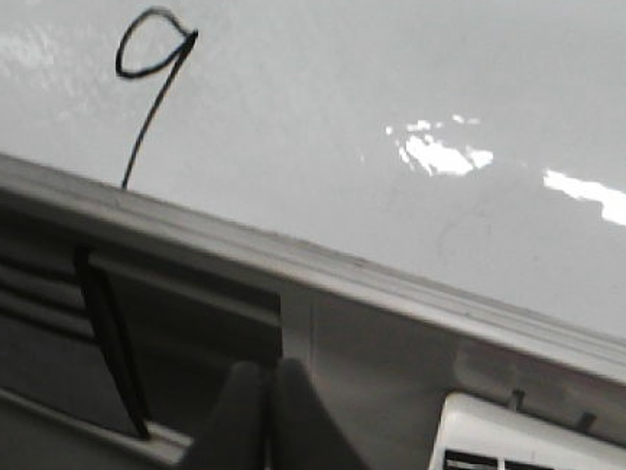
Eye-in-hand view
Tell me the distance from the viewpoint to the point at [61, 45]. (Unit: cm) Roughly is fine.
37 cm
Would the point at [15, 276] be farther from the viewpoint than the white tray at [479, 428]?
yes
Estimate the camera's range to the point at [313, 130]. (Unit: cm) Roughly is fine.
34 cm
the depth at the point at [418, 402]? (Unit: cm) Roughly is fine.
48 cm
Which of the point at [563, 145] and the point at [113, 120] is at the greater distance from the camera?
the point at [113, 120]
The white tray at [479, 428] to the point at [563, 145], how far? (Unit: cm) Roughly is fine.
21 cm
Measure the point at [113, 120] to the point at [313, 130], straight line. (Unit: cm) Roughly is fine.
11 cm
